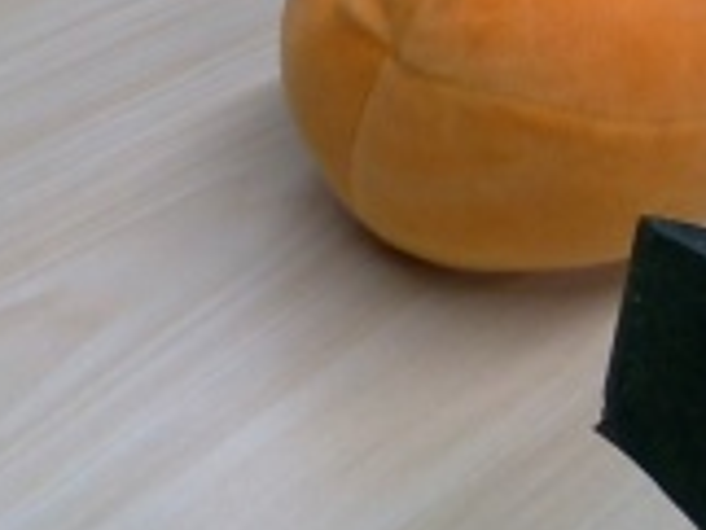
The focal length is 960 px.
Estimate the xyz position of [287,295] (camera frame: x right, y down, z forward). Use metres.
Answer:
(-0.019, 0.008, 0.267)

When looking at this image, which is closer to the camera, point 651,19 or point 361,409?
point 651,19

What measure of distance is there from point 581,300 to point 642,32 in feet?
0.28

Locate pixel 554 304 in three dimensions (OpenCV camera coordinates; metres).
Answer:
(0.052, 0.010, 0.274)

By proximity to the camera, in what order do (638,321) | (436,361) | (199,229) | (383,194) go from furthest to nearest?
1. (199,229)
2. (436,361)
3. (383,194)
4. (638,321)

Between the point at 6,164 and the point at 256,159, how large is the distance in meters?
0.08

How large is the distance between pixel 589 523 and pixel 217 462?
8.3cm

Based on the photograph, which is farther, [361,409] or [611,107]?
[361,409]

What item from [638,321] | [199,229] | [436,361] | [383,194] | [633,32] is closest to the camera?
[638,321]

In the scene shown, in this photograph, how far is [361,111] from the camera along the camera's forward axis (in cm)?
22.3

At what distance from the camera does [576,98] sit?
0.693 feet

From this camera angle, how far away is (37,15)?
362mm

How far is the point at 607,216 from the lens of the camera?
232mm

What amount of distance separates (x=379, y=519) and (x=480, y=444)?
0.106 feet

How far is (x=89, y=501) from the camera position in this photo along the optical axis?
0.709 ft

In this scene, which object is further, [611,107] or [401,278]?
[401,278]

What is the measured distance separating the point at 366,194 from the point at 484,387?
57mm

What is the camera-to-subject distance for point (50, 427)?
0.23 meters

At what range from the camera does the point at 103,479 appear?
221mm

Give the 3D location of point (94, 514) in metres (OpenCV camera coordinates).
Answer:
(-0.059, 0.057, 0.214)

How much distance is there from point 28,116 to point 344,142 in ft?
0.46

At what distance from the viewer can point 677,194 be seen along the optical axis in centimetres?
23.4

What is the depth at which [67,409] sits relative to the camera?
23.3 centimetres
